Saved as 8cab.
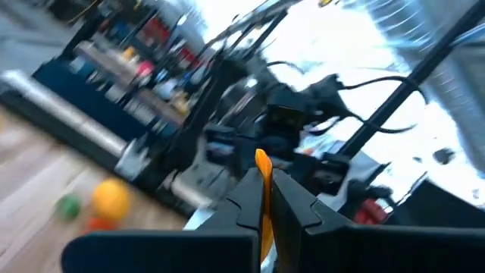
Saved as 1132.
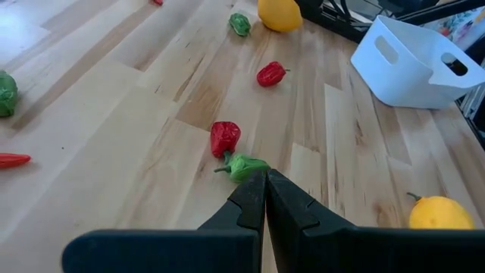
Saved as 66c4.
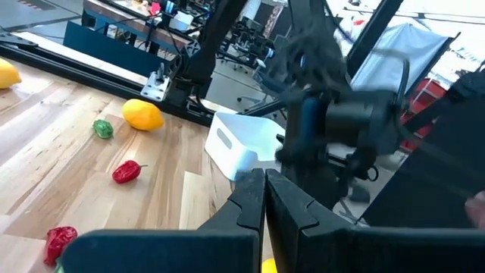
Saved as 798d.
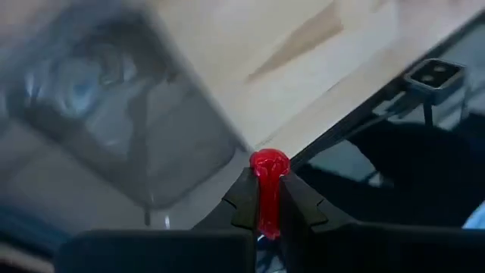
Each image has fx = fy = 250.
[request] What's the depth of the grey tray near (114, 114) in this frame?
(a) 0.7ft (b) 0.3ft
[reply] (a)
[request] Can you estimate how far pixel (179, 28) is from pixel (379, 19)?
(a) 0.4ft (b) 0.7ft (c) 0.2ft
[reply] (b)
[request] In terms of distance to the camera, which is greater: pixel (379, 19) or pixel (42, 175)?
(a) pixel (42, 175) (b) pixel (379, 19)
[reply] (b)
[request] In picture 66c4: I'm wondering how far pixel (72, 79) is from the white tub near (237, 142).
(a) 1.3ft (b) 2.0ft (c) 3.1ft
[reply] (a)
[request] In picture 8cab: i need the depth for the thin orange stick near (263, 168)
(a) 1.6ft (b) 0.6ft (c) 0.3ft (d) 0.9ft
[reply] (c)
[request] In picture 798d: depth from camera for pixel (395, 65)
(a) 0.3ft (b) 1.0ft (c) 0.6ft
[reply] (b)
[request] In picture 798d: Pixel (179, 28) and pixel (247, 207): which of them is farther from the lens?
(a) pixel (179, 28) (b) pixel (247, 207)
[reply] (a)
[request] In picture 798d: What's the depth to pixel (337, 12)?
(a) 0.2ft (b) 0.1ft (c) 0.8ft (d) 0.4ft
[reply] (c)
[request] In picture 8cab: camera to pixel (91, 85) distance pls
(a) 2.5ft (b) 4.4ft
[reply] (b)
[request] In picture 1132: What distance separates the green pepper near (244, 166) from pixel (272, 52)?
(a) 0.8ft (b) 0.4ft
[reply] (a)
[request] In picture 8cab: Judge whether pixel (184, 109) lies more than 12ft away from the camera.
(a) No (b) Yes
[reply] (a)
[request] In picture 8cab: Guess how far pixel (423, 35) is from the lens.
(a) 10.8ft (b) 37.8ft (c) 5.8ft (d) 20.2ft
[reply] (c)
